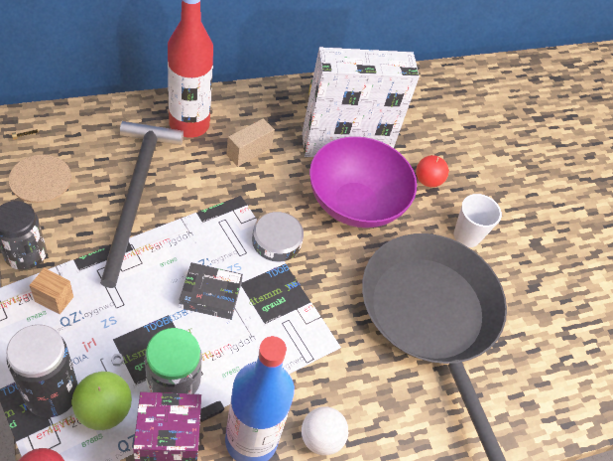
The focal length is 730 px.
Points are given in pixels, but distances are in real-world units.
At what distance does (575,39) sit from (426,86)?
0.474 meters

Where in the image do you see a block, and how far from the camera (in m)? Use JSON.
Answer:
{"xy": [52, 290], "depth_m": 1.077}

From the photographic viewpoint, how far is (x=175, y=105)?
129.1 centimetres

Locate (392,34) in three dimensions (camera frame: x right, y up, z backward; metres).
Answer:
(0.182, 0.415, -1.539)

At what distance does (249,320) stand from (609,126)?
0.895 metres

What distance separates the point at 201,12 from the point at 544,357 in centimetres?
85.9

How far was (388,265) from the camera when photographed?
123.7 cm

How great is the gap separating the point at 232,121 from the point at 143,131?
174 millimetres

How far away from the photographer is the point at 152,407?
90.5 centimetres

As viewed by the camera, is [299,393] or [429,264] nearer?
[299,393]

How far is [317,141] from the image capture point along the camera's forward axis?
1.327 meters

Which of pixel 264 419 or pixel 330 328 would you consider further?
pixel 330 328

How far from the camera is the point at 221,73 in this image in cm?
148.8

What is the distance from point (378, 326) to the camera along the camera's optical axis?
1.134 metres

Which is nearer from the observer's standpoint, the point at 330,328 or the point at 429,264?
the point at 330,328

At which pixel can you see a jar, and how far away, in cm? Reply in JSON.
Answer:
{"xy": [19, 234], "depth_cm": 107.0}

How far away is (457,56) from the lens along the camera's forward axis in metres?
1.658

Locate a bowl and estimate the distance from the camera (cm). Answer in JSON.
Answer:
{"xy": [362, 182], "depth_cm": 133.9}

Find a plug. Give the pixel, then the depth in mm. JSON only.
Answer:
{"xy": [211, 410], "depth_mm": 1047}

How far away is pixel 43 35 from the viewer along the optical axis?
4.227 feet

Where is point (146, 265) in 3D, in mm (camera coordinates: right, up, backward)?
(-260, -57, -1180)
